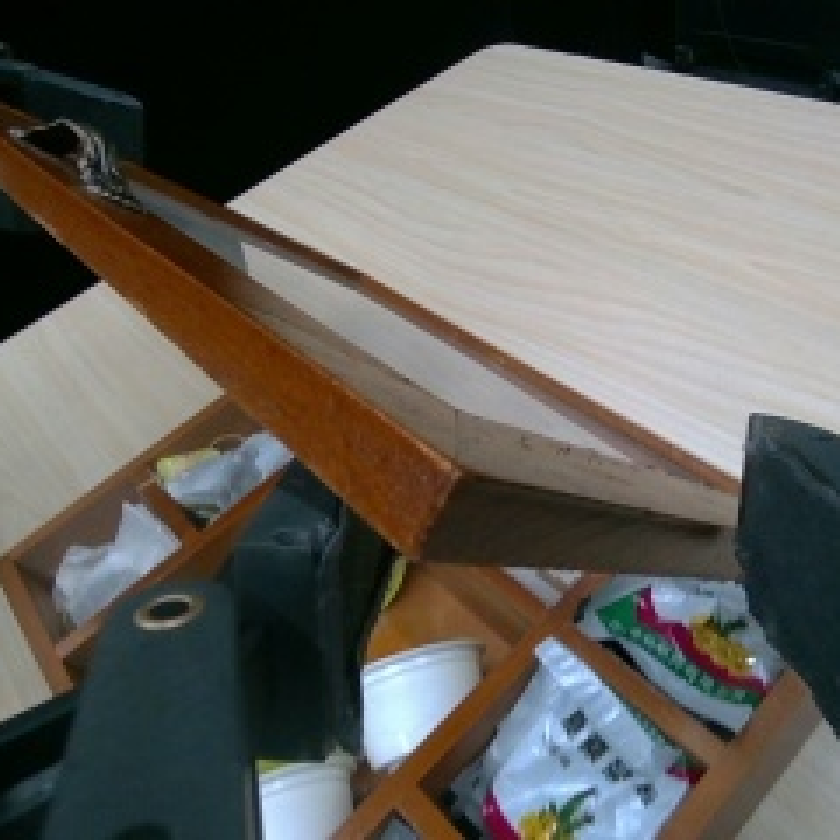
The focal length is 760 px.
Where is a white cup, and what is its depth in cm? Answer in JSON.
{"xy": [421, 680], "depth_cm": 22.7}
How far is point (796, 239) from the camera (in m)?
0.408
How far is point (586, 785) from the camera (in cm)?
20.8
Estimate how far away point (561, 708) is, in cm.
21.7
